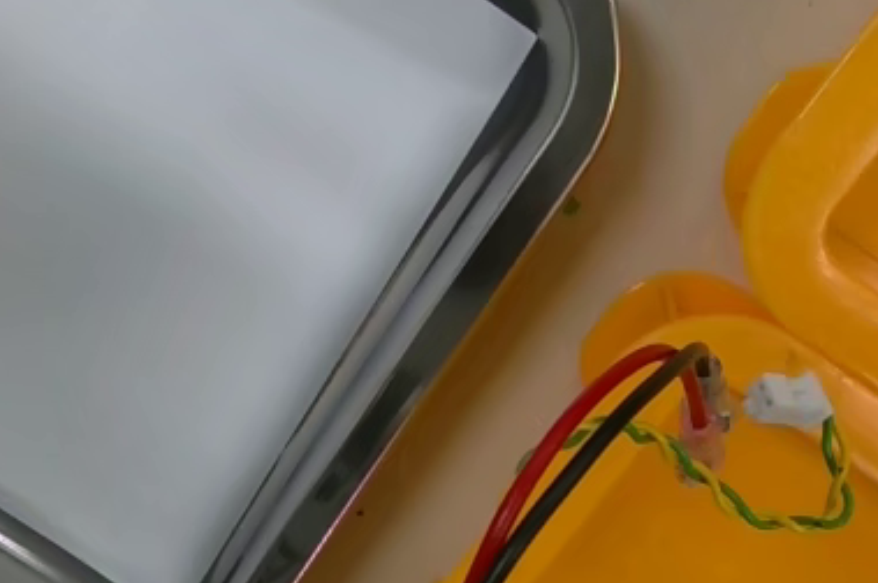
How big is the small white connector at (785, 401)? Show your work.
Physical span ~ 1.5 cm
Opposite edges: (744, 401), (828, 401)
Apparent span = 828 - 744 = 84 px
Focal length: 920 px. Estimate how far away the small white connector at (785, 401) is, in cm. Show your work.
Distance from the camera = focal length * physical span / apparent span = 920 * 1.5 / 84 = 16.4 cm
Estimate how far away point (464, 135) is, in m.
0.232
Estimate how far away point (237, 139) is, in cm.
24.1
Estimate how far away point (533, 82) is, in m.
0.218
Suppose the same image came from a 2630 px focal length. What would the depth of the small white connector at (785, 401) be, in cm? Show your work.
Distance from the camera = focal length * physical span / apparent span = 2630 * 1.5 / 84 = 47.0 cm
